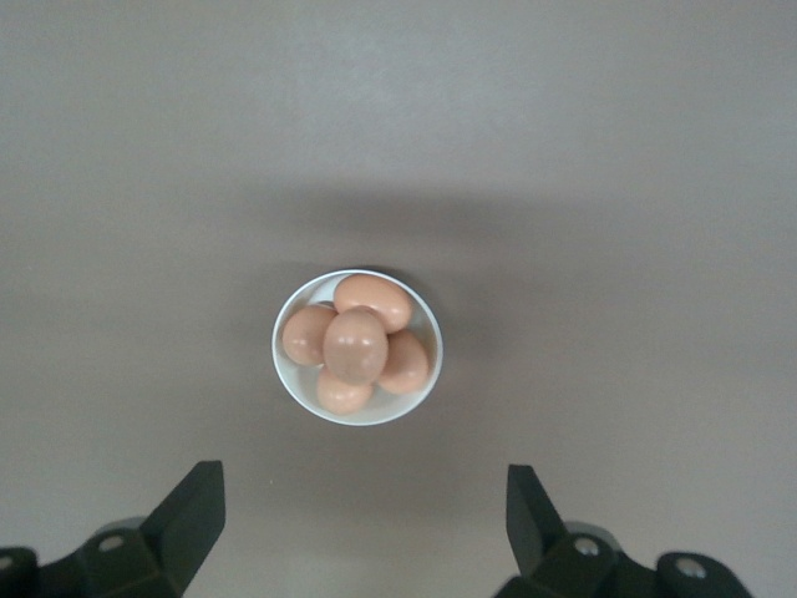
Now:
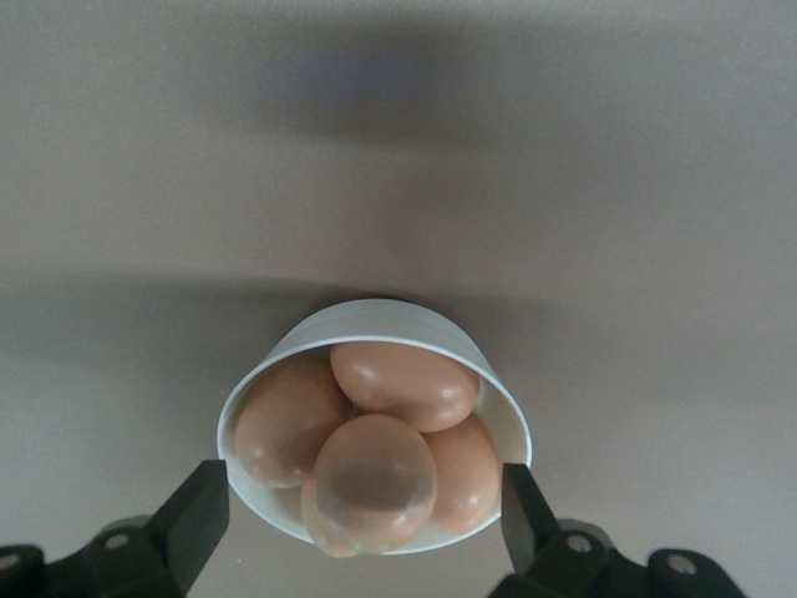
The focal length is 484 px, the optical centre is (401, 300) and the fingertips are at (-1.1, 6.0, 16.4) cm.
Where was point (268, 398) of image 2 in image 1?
[302, 313]
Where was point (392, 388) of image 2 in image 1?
[368, 303]
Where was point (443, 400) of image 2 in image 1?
[393, 311]
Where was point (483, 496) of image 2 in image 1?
[417, 373]
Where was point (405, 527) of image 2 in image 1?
[368, 371]
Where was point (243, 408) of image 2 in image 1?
[290, 317]
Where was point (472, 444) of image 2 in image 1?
[410, 342]
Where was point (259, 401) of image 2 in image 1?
[299, 314]
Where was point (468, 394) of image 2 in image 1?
[407, 310]
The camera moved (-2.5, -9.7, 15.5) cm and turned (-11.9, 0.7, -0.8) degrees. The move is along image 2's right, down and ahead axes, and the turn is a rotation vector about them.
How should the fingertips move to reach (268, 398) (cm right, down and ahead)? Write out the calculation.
Same point in image 1: (302, 313)
Lens distortion: small
With the camera's turn undone = (302, 313) rotated by (11.9, -0.7, 0.8) degrees = (295, 210)
Shift in y = 210 − 398 = -188 px
Pixels from centre = 210 − 300 = -90 px
Depth = (focal length × move down − pixels from centre × move ahead) / shift = (484 × (-9.7) − (-90) × 15.5) / (-188) = (-4694.8 − (-1395)) / (-188) = -3299.8 / (-188) = 17.6 cm
Right of the camera = (x − centre x) × depth / focal length = (268 − 401) × 17.6 / 484 = -4.8 cm
Down from the camera = (y − centre y) × depth / focal length = (398 − 300) × 17.6 / 484 = 3.6 cm
Offset = (right, down, depth) − fingertips = (-4.8, 3.6, 17.6) − (-1.1, 6.0, 16.4) = (-3.7, -2.4, 1.2) cm
Between the fingers? no
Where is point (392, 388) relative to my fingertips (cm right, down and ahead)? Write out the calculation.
Same point in image 1: (368, 303)
Lens distortion: small
With the camera's turn undone = (368, 303) rotated by (11.9, -0.7, 0.8) degrees = (362, 201)
Shift in y = 201 − 388 = -187 px
Pixels from centre = 201 − 300 = -99 px
Depth = (focal length × move down − pixels from centre × move ahead) / shift = (484 × (-9.7) − (-99) × 15.5) / (-187) = (-4694.8 − (-1534.5)) / (-187) = -3160.3 / (-187) = 16.9 cm
Right of the camera = (x − centre x) × depth / focal length = (392 − 401) × 16.9 / 484 = -0.3 cm
Down from the camera = (y − centre y) × depth / focal length = (388 − 300) × 16.9 / 484 = 3.1 cm
Offset = (right, down, depth) − fingertips = (-0.3, 3.1, 16.9) − (-1.1, 6.0, 16.4) = (0.8, -2.9, 0.5) cm
Between the fingers? no
